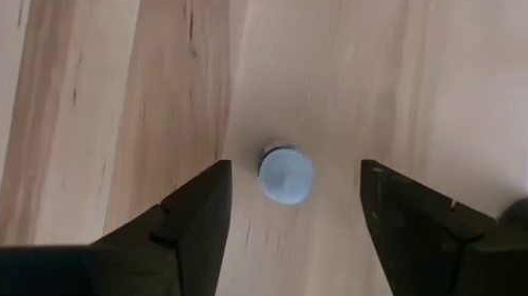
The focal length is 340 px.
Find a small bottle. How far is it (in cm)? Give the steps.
Position in the image: (286, 175)
Opposite edges: (281, 203), (289, 145)
Size in the image = √((289 − 281)² + (203 − 145)²) = 59 px
Physical size ≈ 2.0 cm
Depth = focal length × physical size / size in the image = 340 × 2.0 / 59 = 11.5 cm
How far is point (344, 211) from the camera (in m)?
0.15
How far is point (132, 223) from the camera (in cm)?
6.6
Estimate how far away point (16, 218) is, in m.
0.14
